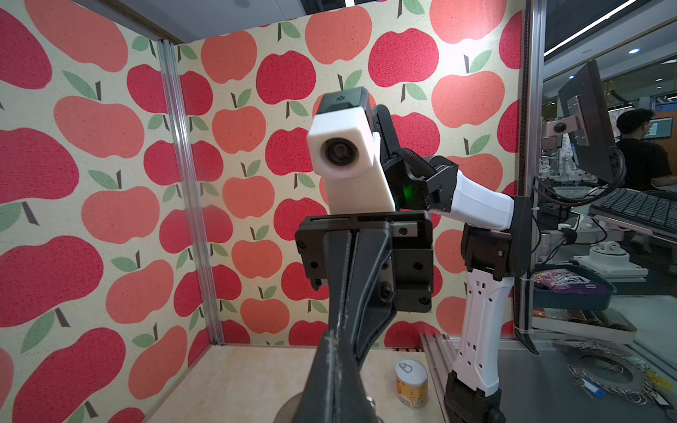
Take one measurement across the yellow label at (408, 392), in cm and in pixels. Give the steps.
Actual size ≈ 7.0 cm
Edge pixels: (396, 390), (427, 395)
Apparent size = √((427 - 396)² + (395 - 390)²) = 31 px
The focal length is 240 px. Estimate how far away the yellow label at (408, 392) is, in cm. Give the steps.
Distance = focal length × actual size / apparent size = 240 × 7.0 / 31 = 54.2 cm
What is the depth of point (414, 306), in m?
0.15
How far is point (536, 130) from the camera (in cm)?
62.0
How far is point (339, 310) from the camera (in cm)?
12.2
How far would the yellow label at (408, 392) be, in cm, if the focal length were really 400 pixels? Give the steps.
Distance = focal length × actual size / apparent size = 400 × 7.0 / 31 = 90.3 cm
